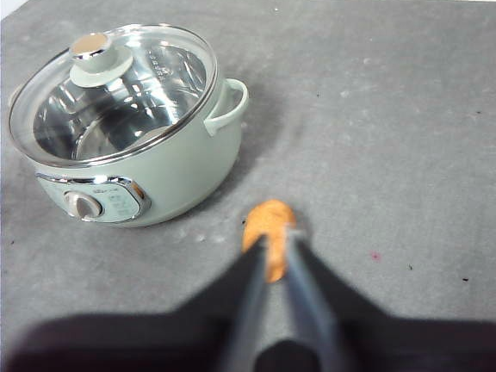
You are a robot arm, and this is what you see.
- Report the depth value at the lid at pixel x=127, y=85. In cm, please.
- The depth is 53.1 cm.
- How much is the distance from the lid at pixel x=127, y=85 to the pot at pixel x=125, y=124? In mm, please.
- Looks like 56 mm.
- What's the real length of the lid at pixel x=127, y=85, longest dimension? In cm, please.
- 23.7 cm or so.
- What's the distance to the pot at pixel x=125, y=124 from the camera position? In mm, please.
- The pot at pixel x=125, y=124 sits about 551 mm away.
